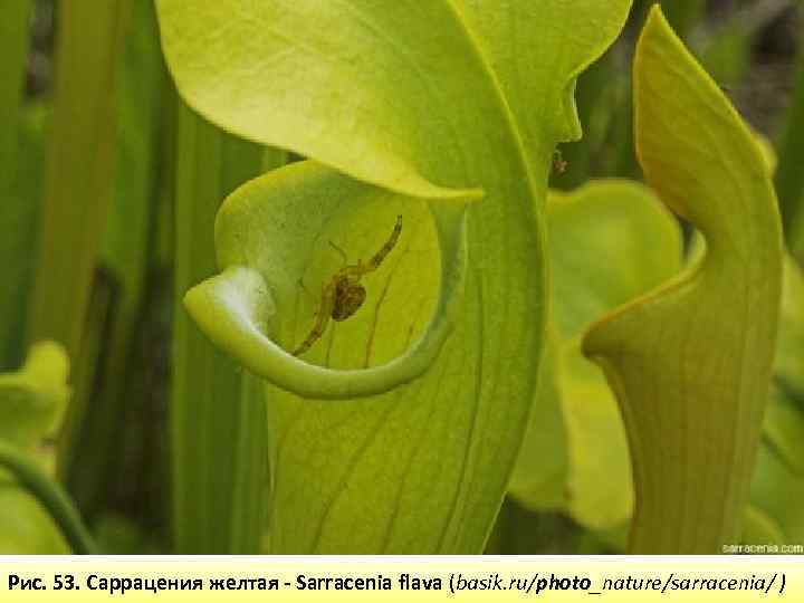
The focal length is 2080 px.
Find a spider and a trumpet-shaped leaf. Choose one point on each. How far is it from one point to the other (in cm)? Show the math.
Spider: pixel (346, 290), depth ≈ 30.5 cm
Trumpet-shaped leaf: pixel (700, 312), depth ≈ 34.1 cm
Offset in the image plane ≈ 5.7 cm
Depth offset = 34.1 − 30.5 = 3.6 cm
Distance = √(offset in the image plane² + depth offset²) = √(5.7² + 3.6²) = 6.7 cm
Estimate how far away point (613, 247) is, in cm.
44.7
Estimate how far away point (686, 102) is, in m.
0.312
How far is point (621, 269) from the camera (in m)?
0.454
